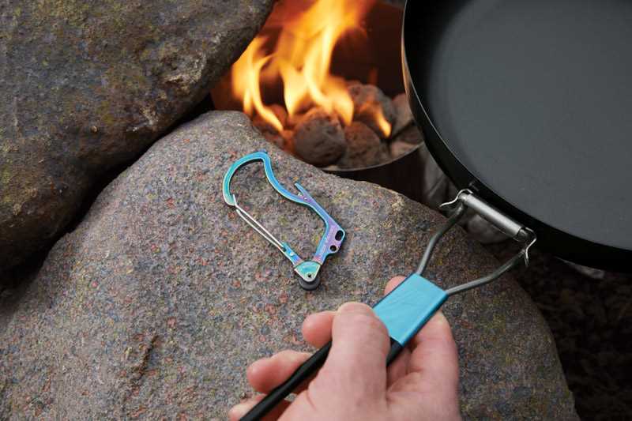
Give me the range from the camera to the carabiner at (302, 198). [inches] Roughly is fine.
18
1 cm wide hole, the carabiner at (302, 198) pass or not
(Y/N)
N
